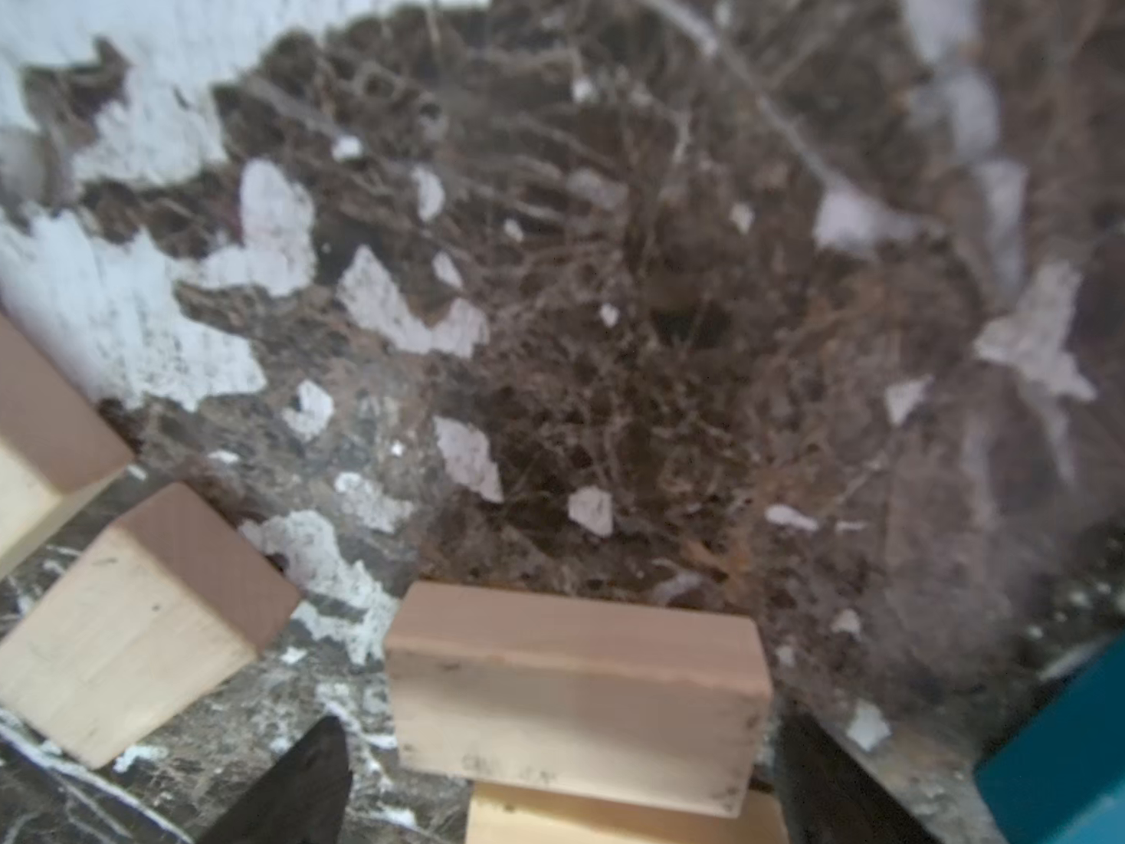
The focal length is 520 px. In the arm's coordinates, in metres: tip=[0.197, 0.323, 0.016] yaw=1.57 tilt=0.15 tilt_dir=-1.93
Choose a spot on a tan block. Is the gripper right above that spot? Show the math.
Tan block: pixel (580, 684)
Going straight down, the gripper lands at: (563, 748)
Gap right in the image ≈ 0.004 m
Gap up in the image ≈ 0.022 m
Image right, in the arm's axes = (cos(yaw), sin(yaw)) = (cos(1.57), sin(1.57)) = (0.001, 1.000)
Image up, in the arm's axes = (-sin(yaw), cos(yaw)) = (-1.000, 0.001)
Move = gap right · image right + gap up · image up = 0.004 · (0.001, 1.000) + 0.022 · (-1.000, 0.001) = (-0.022, 0.004) m
New position = tip + move = (0.197, 0.323) + (-0.022, 0.004) = (0.175, 0.327) m
Distance to move = √((-0.022)² + 0.004²) = 0.022 m
Lined up (within 0.02 m)? 0.022 ≥ 0.02, so no
